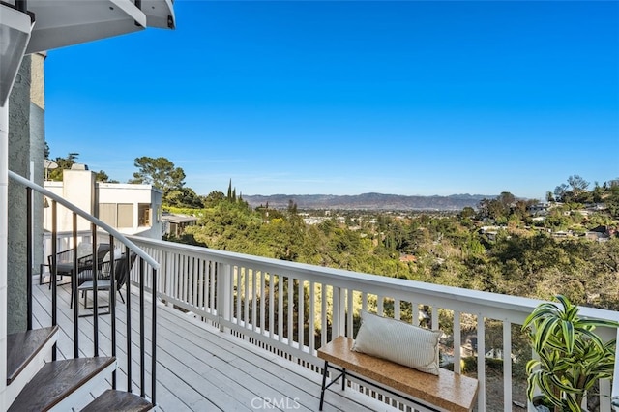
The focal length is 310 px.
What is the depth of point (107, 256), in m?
5.504
